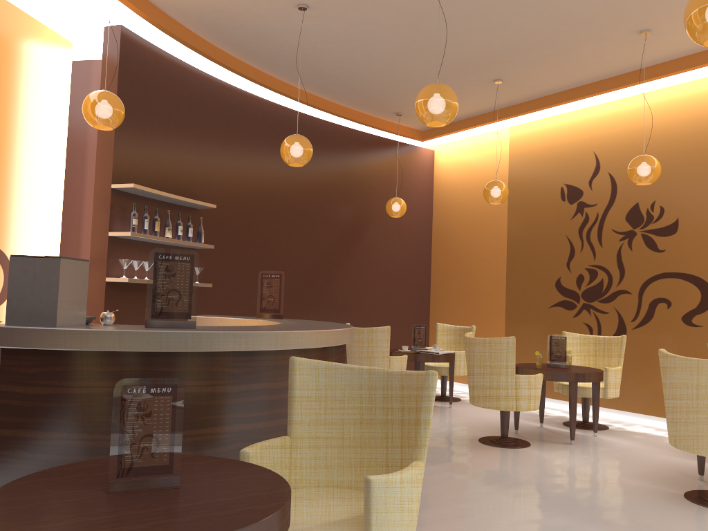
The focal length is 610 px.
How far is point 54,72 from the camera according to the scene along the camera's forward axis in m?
6.00

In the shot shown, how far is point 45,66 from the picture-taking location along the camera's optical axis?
5.87 m

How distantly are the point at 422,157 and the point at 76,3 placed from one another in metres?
5.69

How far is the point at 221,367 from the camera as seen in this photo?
3115 millimetres

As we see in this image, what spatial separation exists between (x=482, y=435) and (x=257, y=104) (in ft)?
15.6

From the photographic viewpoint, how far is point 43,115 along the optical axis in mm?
5870

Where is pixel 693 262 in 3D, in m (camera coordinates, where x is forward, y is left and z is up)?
(6.73, -3.72, 0.03)

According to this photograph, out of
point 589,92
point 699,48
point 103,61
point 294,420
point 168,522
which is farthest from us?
point 589,92

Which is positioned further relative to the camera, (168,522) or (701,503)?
(701,503)

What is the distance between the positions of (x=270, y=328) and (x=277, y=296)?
1.70 meters

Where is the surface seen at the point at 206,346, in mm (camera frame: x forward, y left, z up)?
(3023, 728, -401)

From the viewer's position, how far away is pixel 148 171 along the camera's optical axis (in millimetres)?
6160

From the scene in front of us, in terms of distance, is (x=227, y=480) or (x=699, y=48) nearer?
(x=227, y=480)

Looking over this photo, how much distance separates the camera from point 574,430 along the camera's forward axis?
5795 mm

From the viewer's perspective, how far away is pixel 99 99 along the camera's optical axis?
446 centimetres

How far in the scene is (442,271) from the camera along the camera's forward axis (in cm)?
975

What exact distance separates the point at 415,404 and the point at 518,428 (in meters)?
4.44

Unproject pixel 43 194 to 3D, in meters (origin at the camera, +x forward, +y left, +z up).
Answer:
(5.90, 2.98, 0.68)

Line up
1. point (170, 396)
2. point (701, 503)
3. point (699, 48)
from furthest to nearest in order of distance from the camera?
1. point (699, 48)
2. point (701, 503)
3. point (170, 396)

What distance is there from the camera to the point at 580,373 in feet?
19.1

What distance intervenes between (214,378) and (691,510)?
319cm

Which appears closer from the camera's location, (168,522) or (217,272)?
(168,522)

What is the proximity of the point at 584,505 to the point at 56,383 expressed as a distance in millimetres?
3278
